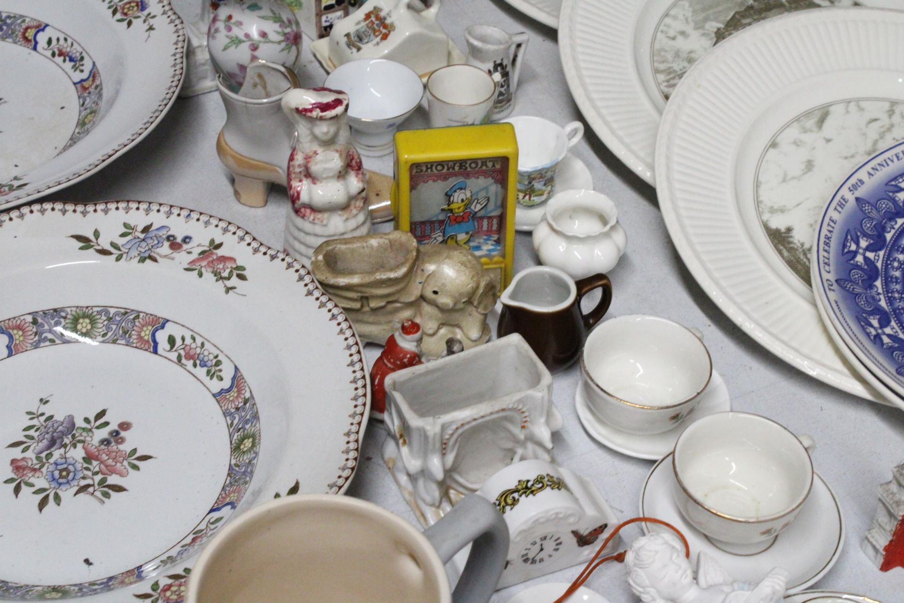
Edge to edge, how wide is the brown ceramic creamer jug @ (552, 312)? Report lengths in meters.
0.058 meters
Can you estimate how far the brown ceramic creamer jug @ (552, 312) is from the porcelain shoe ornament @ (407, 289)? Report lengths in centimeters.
7.6 centimeters
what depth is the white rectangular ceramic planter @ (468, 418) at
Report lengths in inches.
25.6 inches
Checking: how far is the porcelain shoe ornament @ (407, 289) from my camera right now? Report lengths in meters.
0.712 meters
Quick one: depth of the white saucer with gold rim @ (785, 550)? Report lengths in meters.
0.657 meters
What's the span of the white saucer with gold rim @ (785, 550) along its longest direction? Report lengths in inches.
3.9 inches
